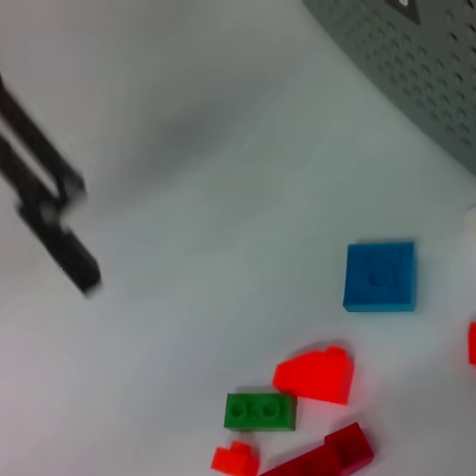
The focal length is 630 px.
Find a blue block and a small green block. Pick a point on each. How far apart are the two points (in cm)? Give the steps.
Blue block: at (381, 276), depth ≈ 29.3 cm
Small green block: at (251, 411), depth ≈ 28.7 cm
Difference across the image ≈ 8.6 cm
Depth difference = 29.3 − 28.7 = 0.6 cm
Distance = √(difference across the image² + depth difference²) = √(8.6² + 0.6²) = 8.6 cm
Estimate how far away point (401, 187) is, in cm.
32.2
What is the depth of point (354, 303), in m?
0.291
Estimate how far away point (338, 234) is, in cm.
32.2
